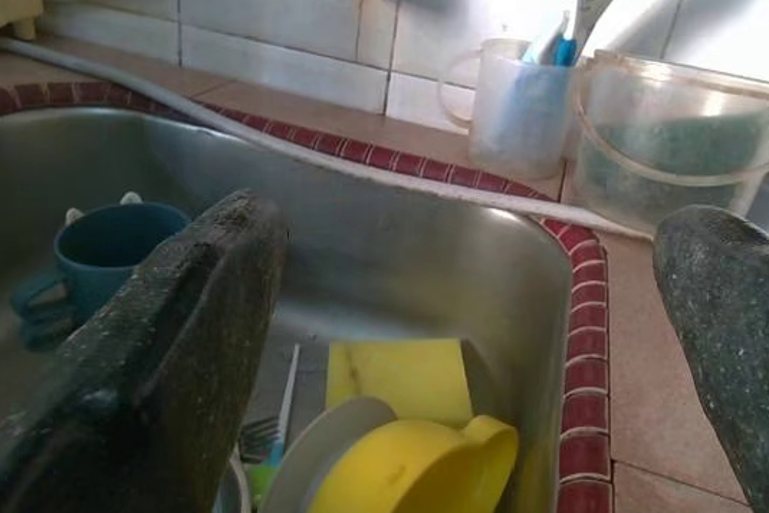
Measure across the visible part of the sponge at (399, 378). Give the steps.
Physical size ≈ 9.5 cm
Endpoints: (328, 373), (467, 383)
Size in pixels = √((467 - 328)² + (383 - 373)²) = 139 px
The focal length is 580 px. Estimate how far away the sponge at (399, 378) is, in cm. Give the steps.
Distance = focal length · physical size / size in pixels = 580 · 9.5 / 139 = 39.6 cm
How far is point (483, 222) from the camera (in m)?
0.375
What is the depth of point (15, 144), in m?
0.399
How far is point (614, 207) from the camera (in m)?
0.331
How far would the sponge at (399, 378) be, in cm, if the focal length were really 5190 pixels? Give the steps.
Distance = focal length · physical size / size in pixels = 5190 · 9.5 / 139 = 354.7 cm
